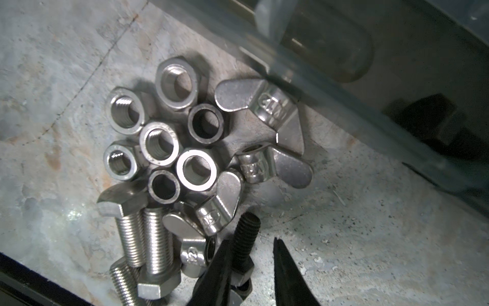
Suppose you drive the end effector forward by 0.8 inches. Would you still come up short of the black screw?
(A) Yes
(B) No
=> (B)
